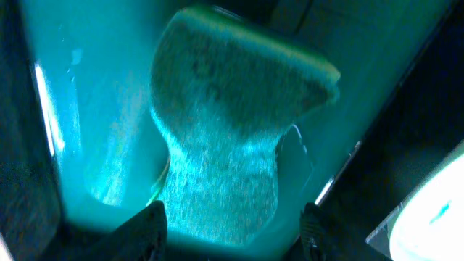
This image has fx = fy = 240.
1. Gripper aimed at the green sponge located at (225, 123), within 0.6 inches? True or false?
False
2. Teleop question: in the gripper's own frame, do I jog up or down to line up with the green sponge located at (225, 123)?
Shift up.
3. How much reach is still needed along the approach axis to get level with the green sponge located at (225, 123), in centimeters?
Something like 1.7 centimeters.
